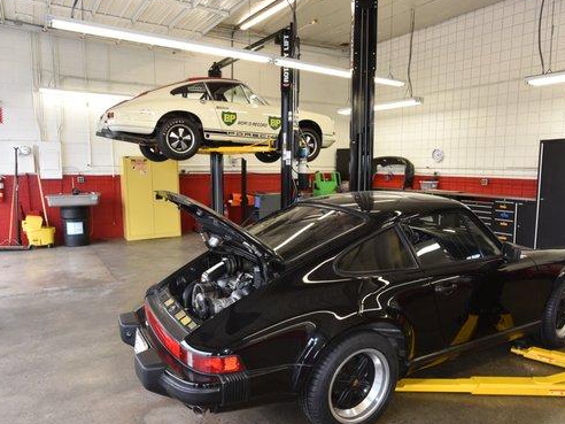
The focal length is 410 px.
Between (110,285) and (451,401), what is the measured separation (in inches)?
163

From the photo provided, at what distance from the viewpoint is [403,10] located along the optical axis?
27.8 feet

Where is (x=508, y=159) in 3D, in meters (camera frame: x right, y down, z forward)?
(4.49, -1.05, 8.01)

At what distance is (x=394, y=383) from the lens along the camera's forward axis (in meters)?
2.21

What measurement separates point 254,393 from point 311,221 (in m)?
1.12

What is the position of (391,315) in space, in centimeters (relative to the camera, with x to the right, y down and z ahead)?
(57, 54, 212)

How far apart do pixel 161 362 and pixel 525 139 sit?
26.5 feet

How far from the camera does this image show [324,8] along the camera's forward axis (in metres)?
8.33

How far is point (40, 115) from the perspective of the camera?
307 inches

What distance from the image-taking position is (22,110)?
765 centimetres

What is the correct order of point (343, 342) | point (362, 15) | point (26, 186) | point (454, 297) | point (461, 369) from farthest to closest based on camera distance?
point (26, 186)
point (362, 15)
point (461, 369)
point (454, 297)
point (343, 342)

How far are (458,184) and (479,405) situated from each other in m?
7.23

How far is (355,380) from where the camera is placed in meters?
2.15

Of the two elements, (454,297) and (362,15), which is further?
(362,15)

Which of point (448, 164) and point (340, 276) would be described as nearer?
point (340, 276)

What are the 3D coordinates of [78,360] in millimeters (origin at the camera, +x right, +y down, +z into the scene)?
(-1547, 1127, 3103)

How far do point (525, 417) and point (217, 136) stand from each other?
4.89m

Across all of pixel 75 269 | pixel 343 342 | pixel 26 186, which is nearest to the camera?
pixel 343 342

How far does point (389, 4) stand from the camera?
813cm

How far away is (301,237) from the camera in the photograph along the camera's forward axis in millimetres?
2387

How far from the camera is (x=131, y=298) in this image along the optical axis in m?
4.62

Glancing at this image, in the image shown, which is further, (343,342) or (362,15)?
(362,15)

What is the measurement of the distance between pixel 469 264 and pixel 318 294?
1137mm
